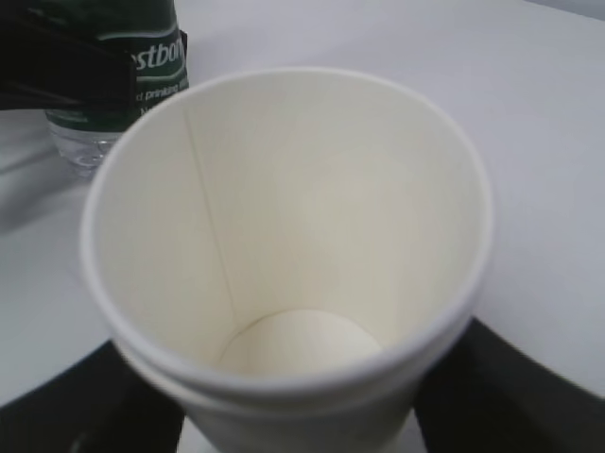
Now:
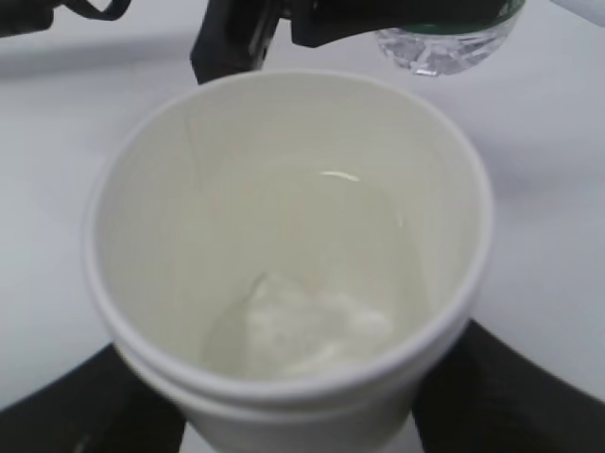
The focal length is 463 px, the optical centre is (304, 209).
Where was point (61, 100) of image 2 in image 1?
out of view
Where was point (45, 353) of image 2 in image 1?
out of view
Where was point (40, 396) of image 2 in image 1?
on the gripper
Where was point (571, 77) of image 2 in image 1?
out of view
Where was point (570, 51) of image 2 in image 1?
out of view
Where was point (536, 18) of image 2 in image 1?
out of view
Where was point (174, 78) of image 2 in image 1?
out of view
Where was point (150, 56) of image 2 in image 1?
out of view
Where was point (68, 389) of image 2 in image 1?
on the gripper
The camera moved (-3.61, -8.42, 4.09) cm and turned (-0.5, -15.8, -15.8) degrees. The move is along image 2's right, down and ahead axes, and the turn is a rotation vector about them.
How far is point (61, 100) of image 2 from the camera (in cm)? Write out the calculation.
Same point in image 1: out of view, so can't triangulate
Depth ≈ 37.5 cm
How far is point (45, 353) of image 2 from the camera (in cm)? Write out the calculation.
Same point in image 1: out of view, so can't triangulate
Depth ≈ 20.1 cm
